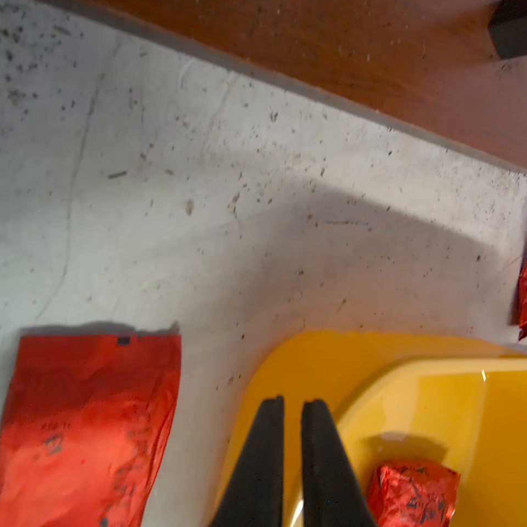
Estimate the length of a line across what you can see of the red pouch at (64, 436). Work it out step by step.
Physical size ≈ 5.5 cm
Endpoints: (1, 423), (161, 458)
Size in pixels = √((161 − 1)² + (458 − 423)²) = 164 px
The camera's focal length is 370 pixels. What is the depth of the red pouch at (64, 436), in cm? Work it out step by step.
Depth = focal length × physical size / size in pixels = 370 × 5.5 / 164 = 12.4 cm
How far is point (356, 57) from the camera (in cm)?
16.9
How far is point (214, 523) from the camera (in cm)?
5.9
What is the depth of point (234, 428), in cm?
17.4
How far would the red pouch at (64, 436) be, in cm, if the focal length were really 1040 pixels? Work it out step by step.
Depth = focal length × physical size / size in pixels = 1040 × 5.5 / 164 = 34.9 cm
